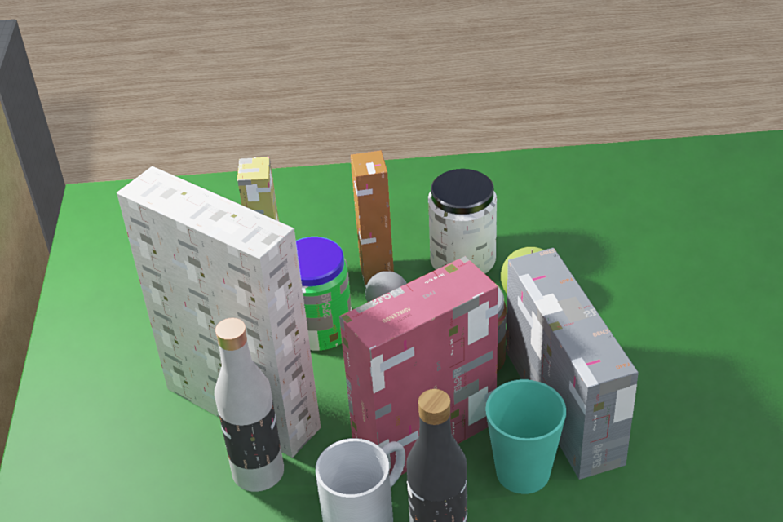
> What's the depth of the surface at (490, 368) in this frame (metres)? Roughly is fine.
About 1.3 m.
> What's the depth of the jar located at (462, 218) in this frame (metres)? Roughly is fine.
About 1.5 m.
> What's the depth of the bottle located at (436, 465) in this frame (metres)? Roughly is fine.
About 1.1 m.
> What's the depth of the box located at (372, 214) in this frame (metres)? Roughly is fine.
About 1.5 m.
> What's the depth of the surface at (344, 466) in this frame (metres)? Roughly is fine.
About 1.3 m.
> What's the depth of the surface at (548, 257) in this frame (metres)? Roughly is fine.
About 1.4 m.
